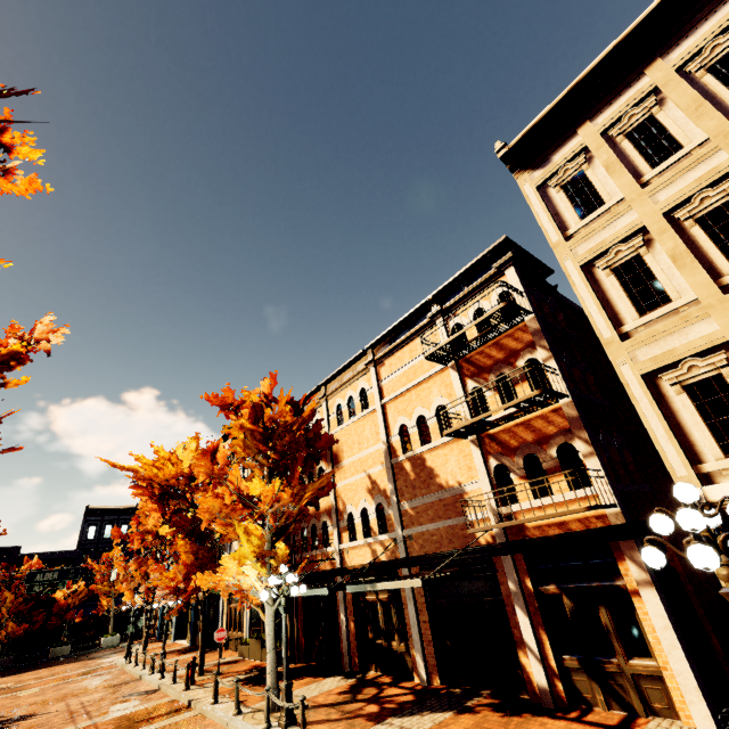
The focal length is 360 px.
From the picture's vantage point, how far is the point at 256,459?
43.1ft

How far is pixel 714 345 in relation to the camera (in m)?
6.65

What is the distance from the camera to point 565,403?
30.7 feet

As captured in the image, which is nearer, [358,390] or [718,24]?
[718,24]

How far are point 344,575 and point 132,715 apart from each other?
8.36 metres

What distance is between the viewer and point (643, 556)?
14.6 feet

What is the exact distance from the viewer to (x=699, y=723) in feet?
21.2

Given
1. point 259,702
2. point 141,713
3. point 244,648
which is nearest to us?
point 259,702

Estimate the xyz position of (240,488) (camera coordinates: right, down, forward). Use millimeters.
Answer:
(-4583, 4583, 13516)

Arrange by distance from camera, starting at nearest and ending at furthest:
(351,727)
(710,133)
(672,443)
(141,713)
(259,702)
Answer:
(672,443), (710,133), (351,727), (259,702), (141,713)

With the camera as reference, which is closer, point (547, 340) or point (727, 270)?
point (727, 270)

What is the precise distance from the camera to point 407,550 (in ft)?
41.4

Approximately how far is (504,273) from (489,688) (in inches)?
469

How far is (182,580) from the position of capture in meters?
16.2

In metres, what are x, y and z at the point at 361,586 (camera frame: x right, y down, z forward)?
(-0.08, 6.01, 9.88)

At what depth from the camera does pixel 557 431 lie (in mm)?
9523

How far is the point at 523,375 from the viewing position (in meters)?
10.6

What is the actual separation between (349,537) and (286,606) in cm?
498

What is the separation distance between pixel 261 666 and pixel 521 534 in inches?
563

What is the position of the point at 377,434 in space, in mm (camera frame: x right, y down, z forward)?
(545, 2914, 15164)

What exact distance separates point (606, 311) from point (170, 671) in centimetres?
2486

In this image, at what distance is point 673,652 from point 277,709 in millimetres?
10149

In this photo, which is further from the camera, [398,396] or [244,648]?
[244,648]
